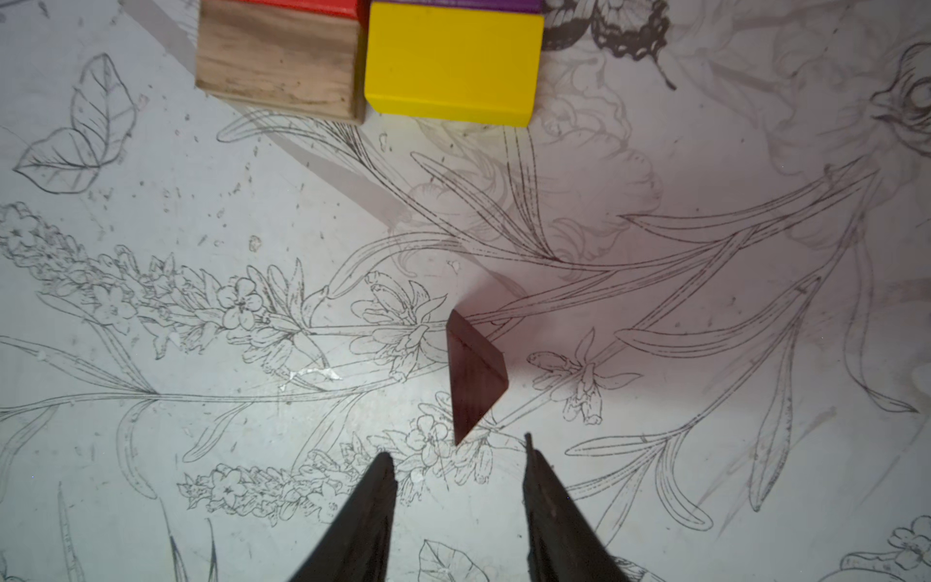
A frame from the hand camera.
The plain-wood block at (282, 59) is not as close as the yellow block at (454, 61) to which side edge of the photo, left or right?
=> right
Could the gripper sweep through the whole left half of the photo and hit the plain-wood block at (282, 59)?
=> yes
